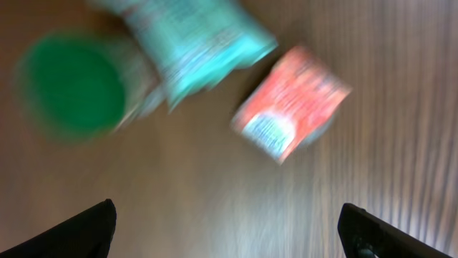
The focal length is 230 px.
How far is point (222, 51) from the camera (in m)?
0.173
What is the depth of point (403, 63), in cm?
17.7
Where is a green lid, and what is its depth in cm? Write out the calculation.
Position in the image: (74, 85)
Edges: (57, 34), (89, 135)
Size in pixels = sqrt((89 - 57)**2 + (135 - 34)**2) = 106 px
Real size ~ 6.6 cm
Distance from the camera = focal length * real size / size in pixels = 230 * 6.6 / 106 = 14.3 cm
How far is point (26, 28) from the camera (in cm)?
23.9
